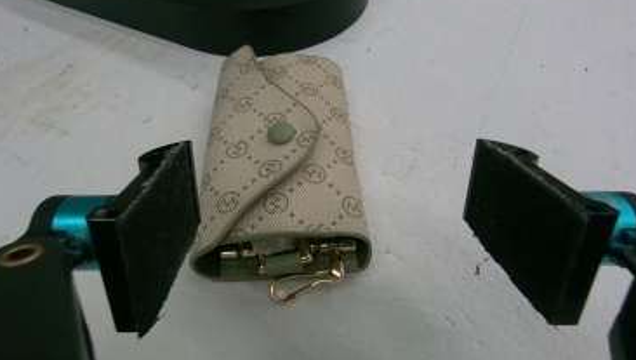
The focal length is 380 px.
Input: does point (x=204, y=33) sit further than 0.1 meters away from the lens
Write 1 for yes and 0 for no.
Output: 1
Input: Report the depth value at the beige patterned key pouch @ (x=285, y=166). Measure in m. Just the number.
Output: 0.130
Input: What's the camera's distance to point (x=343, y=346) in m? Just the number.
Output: 0.123
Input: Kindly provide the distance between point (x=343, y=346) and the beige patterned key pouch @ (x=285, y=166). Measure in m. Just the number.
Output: 0.063
